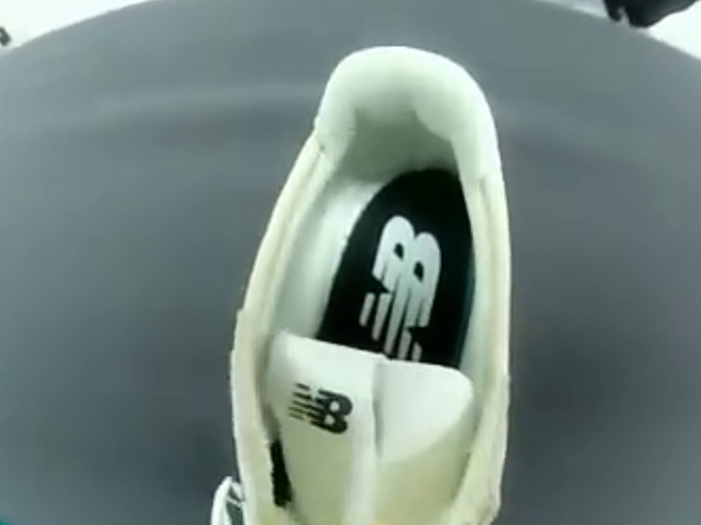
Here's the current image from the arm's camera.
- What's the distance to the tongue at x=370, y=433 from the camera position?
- About 9.3 centimetres from the camera.
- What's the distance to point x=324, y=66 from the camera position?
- About 24.9 centimetres from the camera.
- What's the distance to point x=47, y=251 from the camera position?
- About 23.3 centimetres from the camera.
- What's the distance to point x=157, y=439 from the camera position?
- About 19.7 centimetres from the camera.
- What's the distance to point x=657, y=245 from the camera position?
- About 20.7 centimetres from the camera.
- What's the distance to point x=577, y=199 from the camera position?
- About 21.7 centimetres from the camera.
